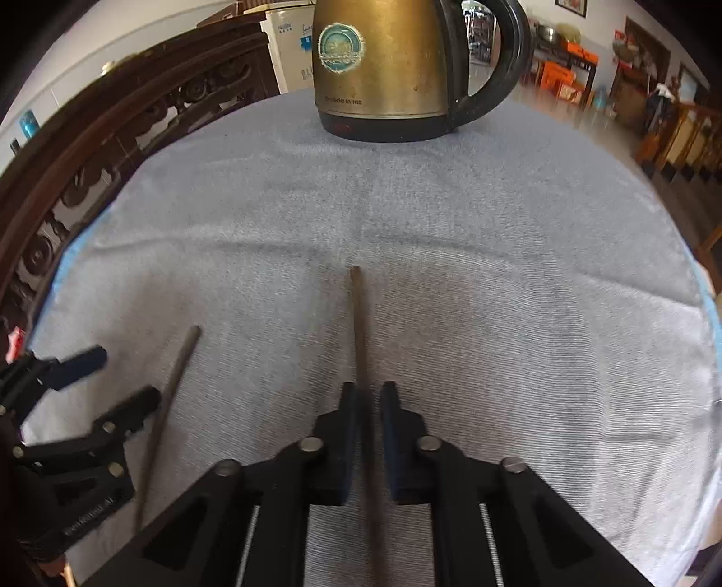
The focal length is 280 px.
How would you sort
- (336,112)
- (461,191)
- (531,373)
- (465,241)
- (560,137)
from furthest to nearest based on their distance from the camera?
(560,137) > (336,112) > (461,191) > (465,241) > (531,373)

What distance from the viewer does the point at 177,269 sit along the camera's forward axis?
0.549 ft

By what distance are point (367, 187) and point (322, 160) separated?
2.36 inches

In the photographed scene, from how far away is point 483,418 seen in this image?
115 millimetres

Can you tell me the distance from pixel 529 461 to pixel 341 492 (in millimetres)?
96

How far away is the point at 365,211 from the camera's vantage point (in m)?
0.17

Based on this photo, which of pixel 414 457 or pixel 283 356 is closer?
pixel 414 457

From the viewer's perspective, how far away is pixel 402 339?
0.444 ft

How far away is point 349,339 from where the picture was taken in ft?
0.45

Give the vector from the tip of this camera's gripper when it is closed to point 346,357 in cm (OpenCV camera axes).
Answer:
(-1.0, -1.8, 0.3)

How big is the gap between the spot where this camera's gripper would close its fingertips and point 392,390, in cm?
2.0

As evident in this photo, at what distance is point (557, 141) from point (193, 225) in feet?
1.35

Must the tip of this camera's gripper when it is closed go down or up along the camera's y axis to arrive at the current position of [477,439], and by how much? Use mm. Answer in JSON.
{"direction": "down", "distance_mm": 19}

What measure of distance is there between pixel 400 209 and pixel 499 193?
0.08 m

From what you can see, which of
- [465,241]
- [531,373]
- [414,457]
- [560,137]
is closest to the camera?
[414,457]

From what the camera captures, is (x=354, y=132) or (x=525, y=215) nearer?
(x=525, y=215)

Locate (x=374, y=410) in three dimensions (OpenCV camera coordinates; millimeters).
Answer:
(4, 42, 122)

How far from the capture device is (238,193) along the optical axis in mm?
199

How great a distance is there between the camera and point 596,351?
0.12 m

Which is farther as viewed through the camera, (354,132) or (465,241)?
(354,132)

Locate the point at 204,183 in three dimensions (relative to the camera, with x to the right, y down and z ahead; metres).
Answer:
(-0.158, -0.133, 0.215)

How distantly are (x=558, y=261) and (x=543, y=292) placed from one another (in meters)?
0.03

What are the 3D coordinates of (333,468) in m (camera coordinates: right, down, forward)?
(-0.009, 0.044, 0.072)

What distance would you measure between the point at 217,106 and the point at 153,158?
0.771 ft

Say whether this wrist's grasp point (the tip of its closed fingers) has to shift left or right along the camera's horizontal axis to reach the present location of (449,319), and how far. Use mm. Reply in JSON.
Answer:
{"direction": "right", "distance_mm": 42}

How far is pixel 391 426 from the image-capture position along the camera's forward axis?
93 millimetres

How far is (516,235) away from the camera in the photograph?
161mm
